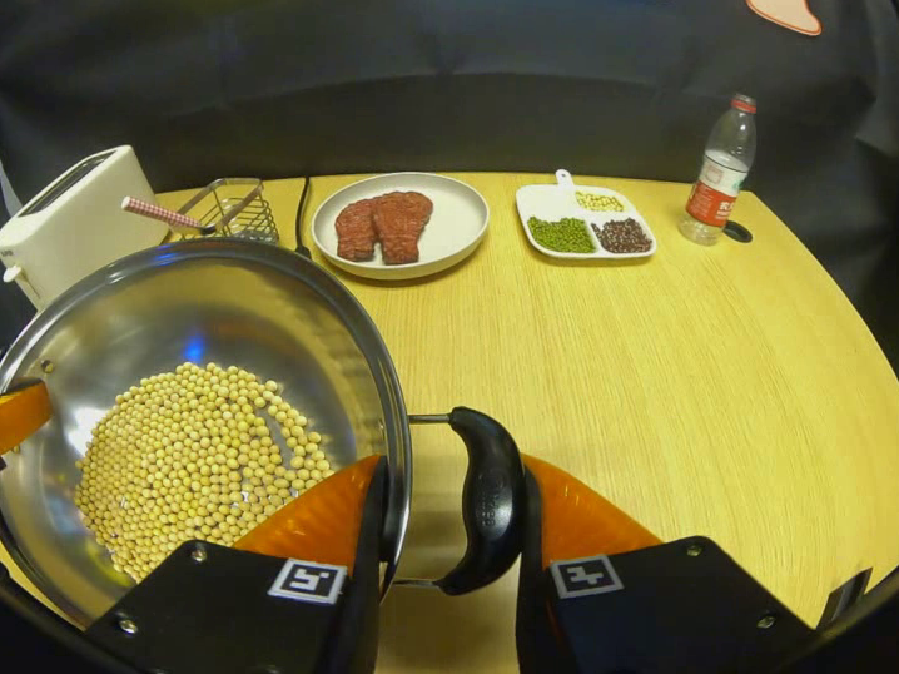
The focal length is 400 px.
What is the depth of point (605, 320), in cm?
36.4
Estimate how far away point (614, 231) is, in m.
0.444
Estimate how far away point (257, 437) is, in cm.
19.0
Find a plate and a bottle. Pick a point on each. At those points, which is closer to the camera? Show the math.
Plate: at (461, 214), depth ≈ 49.2 cm
Bottle: at (733, 139), depth ≈ 34.2 cm
Depths: 34.2 < 49.2
Closer: bottle
